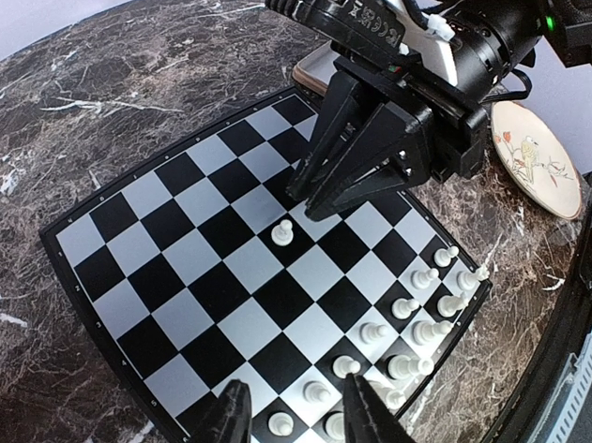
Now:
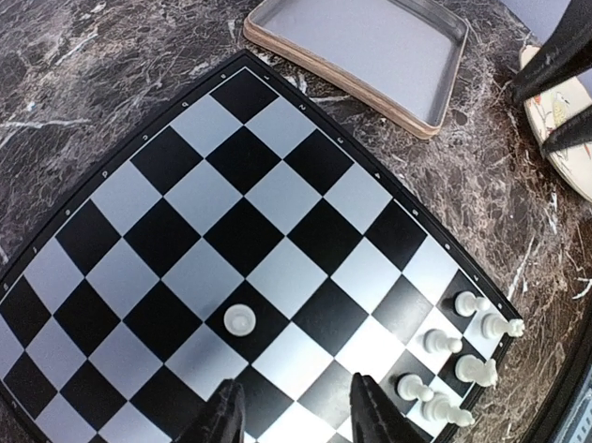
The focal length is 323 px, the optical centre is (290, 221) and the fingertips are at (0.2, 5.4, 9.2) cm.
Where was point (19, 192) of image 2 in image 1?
[120, 146]
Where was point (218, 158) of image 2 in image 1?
[275, 142]
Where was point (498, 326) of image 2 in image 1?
[470, 277]
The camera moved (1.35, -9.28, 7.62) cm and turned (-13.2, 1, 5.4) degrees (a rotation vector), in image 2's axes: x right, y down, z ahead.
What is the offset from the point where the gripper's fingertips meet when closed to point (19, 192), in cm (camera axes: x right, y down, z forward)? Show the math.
Same point in image 1: (120, 146)
Lens distortion: large, but it mostly cancels out here
Corrected for the turn = (120, 146) rotated by (13.2, -1, -5.4) degrees = (88, 79)
Parallax in y = 79 - 192 = -113 px
Pixels from centre = 79 - 221 = -142 px
Depth = (focal length * move down - pixels from centre * move ahead) / parallax = (323 * (-9.28) - (-142) * 7.62) / (-113) = (-2997.44 - (-1082.04)) / (-113) = -1915.4 / (-113) = 17.0 cm
Right of the camera ~ -19.0 cm
Down from the camera ~ -2.0 cm
Offset = (right, down, depth) - fingertips = (-19.0, -2.0, 17.0) - (0.2, 5.4, 9.2) = (-19.2, -7.4, 7.8) cm
Between the fingers? no
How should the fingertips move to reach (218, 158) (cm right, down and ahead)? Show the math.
Same point in image 1: (275, 142)
Lens distortion: small
Corrected for the turn = (275, 142) rotated by (13.2, -1, -5.4) degrees = (256, 59)
Parallax in y = 59 - 158 = -99 px
Pixels from centre = 59 - 221 = -162 px
Depth = (focal length * move down - pixels from centre * move ahead) / parallax = (323 * (-9.28) - (-162) * 7.62) / (-99) = (-2997.44 - (-1234.44)) / (-99) = -1763 / (-99) = 17.8 cm
Right of the camera ~ -4.1 cm
Down from the camera ~ -3.6 cm
Offset = (right, down, depth) - fingertips = (-4.1, -3.6, 17.8) - (0.2, 5.4, 9.2) = (-4.3, -9.0, 8.6) cm
Between the fingers? no
